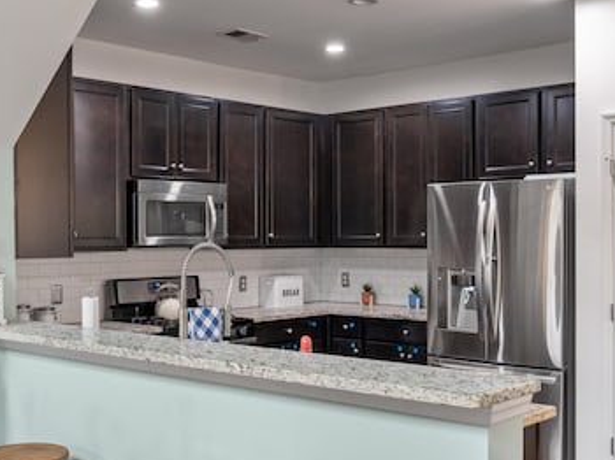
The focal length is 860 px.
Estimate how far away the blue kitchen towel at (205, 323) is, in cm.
360.5
